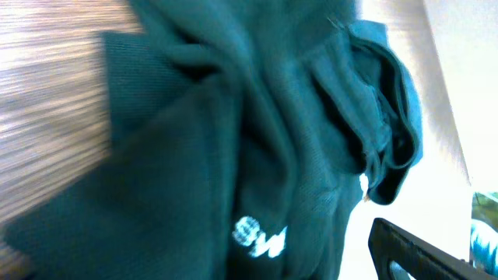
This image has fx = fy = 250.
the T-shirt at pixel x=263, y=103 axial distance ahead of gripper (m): 0.070
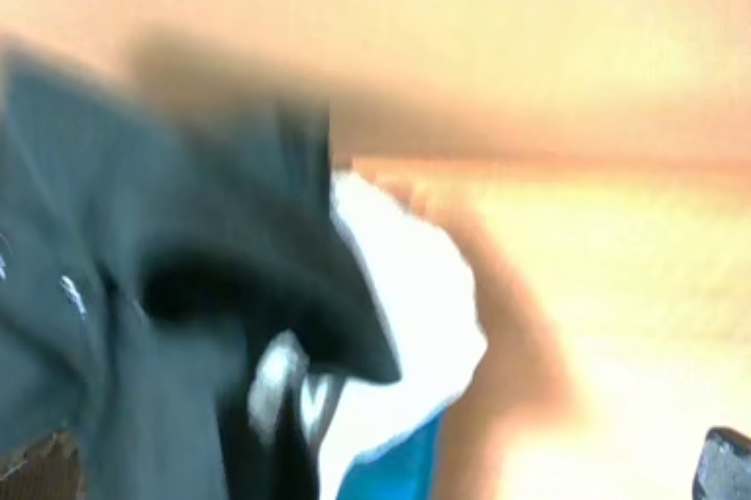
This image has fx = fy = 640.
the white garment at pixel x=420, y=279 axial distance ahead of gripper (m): 0.181
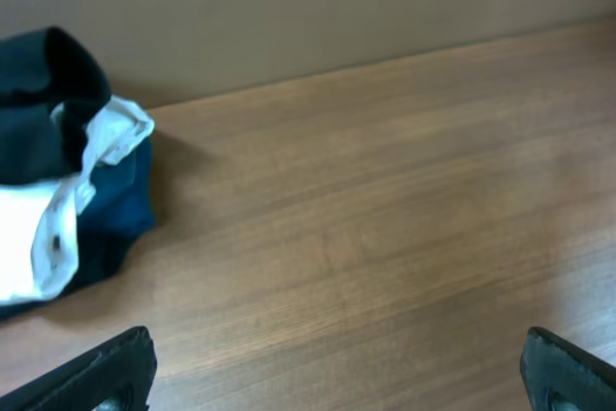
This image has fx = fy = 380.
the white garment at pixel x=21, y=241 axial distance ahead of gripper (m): 0.166
